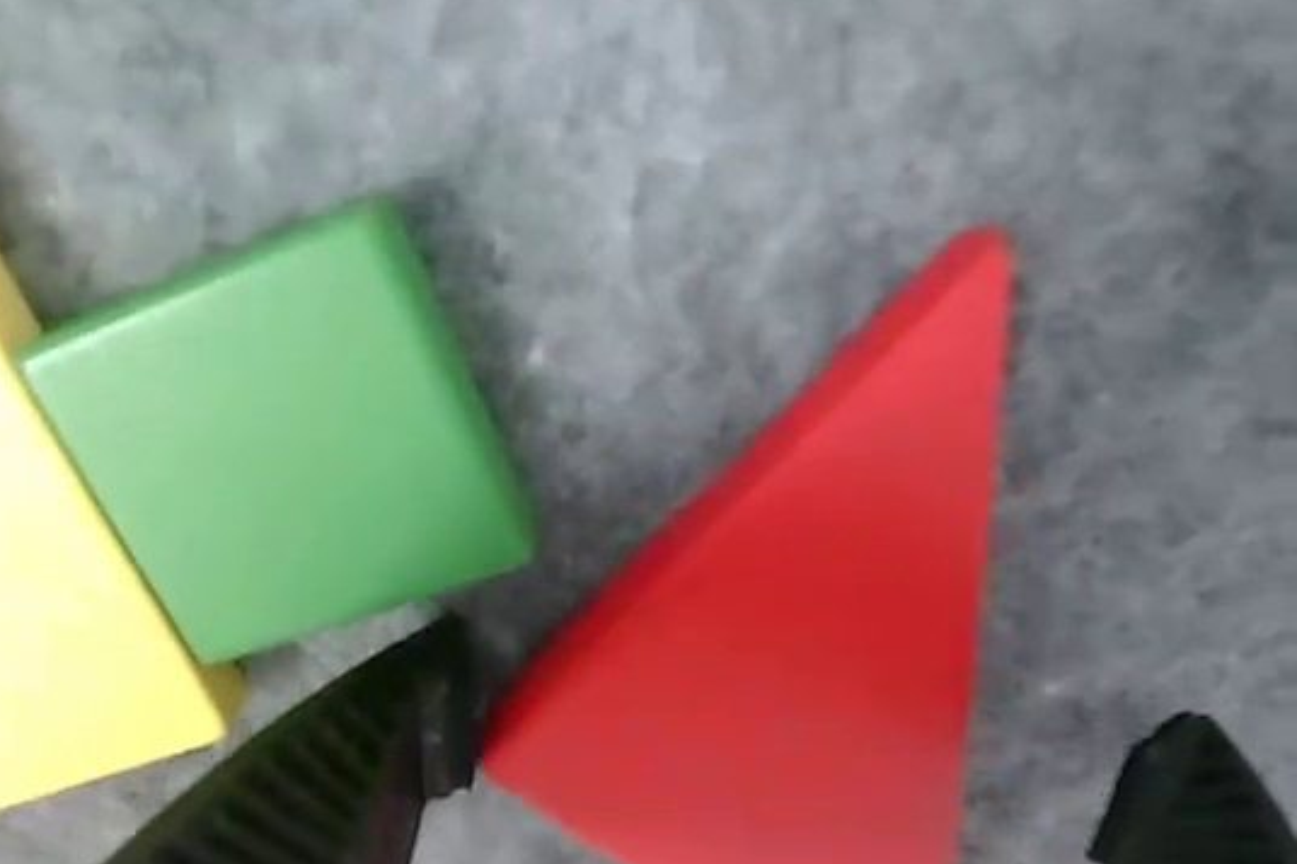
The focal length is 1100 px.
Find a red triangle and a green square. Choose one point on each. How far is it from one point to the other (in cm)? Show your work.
Red triangle: pixel (741, 727), depth ≈ 11.2 cm
Green square: pixel (272, 419), depth ≈ 9.8 cm
Offset across the image ≈ 5.4 cm
Depth offset = 11.2 − 9.8 = 1.4 cm
Total distance = √(offset across the image² + depth offset²) = √(5.4² + 1.4²) = 5.6 cm
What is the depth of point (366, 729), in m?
0.105
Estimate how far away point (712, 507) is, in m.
0.105
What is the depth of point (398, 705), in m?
0.107
